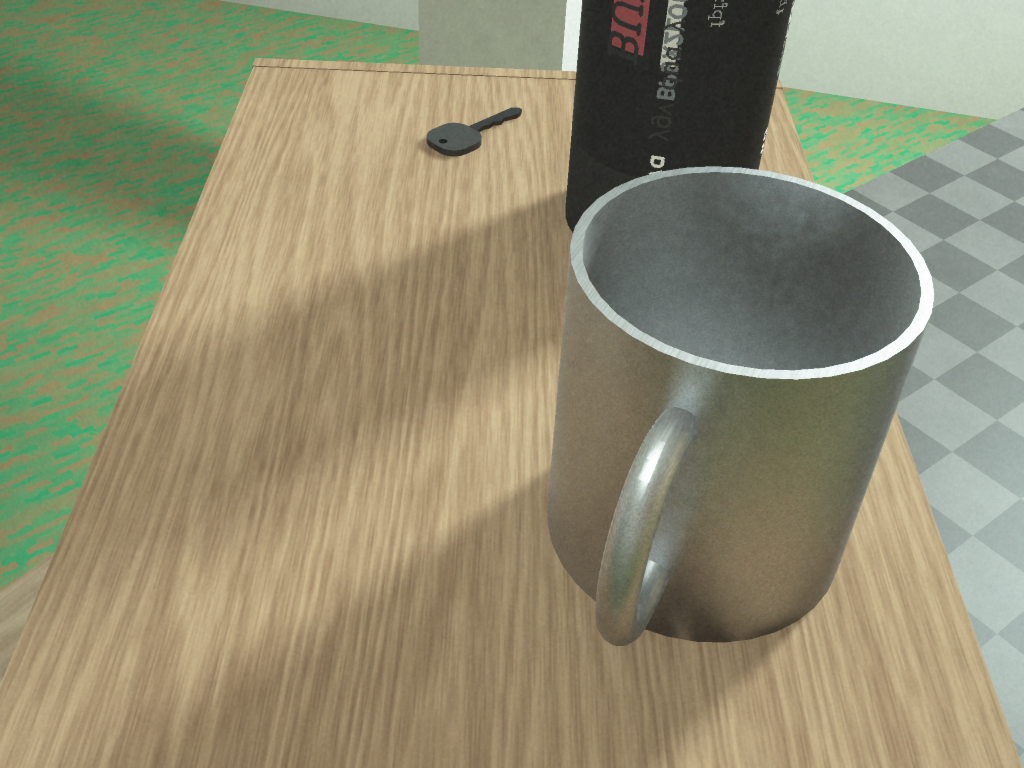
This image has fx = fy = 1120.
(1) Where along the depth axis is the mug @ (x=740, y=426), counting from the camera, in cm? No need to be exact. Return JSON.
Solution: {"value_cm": 26}
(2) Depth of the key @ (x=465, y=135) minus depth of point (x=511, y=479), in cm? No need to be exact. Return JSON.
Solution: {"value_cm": 15}
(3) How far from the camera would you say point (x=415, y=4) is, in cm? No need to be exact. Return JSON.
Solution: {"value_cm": 314}
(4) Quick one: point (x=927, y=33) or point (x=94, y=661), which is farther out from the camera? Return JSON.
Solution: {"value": "point (x=927, y=33)"}
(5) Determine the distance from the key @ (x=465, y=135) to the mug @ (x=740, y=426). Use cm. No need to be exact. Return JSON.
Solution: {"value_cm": 29}
